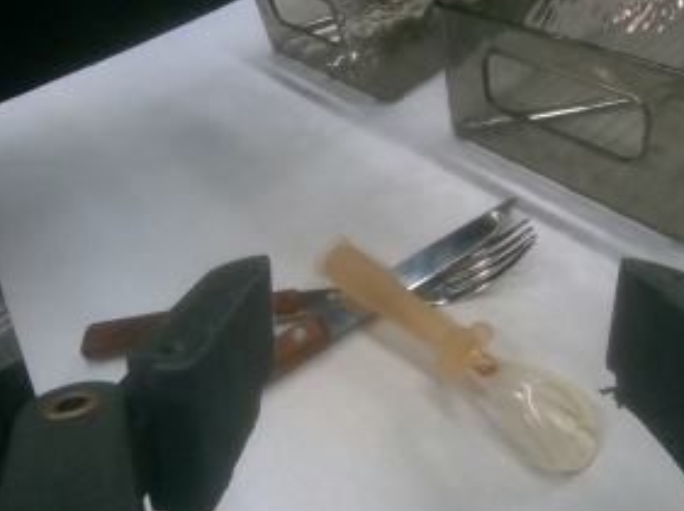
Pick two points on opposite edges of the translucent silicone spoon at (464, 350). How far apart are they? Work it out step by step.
Real span ≈ 2.5 cm
Edge pixels: (444, 374), (488, 325)
Apparent span = sqrt((488 - 444)^2 + (374 - 325)^2) = 66 px
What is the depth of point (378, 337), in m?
0.22
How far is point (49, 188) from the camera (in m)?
0.34
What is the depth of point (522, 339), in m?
0.21
